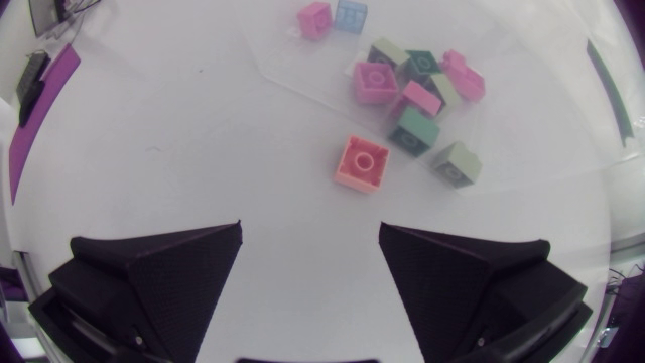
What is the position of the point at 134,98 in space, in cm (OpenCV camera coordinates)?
(-19.9, -8.0, 18.9)

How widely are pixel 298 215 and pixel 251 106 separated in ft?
0.331

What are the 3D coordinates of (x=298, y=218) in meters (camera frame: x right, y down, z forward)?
(-0.011, 0.035, 0.163)

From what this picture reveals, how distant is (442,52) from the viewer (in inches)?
8.87

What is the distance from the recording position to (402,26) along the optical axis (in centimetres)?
23.6

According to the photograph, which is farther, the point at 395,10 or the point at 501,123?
the point at 395,10

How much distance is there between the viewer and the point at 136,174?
16.5 centimetres

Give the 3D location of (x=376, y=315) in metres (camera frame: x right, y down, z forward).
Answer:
(0.047, 0.110, 0.143)

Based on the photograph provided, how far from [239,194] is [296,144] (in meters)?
0.059

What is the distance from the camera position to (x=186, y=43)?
0.698 feet

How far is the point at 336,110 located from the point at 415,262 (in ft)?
0.483

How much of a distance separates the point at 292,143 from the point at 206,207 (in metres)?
0.085

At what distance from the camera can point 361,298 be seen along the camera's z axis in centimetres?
14.7

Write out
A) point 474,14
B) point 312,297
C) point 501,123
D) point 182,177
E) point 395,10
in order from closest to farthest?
1. point 312,297
2. point 182,177
3. point 501,123
4. point 395,10
5. point 474,14

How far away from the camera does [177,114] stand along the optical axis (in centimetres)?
18.4

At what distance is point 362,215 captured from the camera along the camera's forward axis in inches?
6.53

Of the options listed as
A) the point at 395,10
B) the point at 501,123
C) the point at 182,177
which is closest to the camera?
the point at 182,177

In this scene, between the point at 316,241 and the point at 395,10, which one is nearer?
the point at 316,241

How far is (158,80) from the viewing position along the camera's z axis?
196 millimetres

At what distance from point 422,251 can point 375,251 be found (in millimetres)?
98

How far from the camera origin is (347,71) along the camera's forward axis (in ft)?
0.668

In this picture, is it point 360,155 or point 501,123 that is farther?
point 501,123

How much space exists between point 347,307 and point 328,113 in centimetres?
15.5
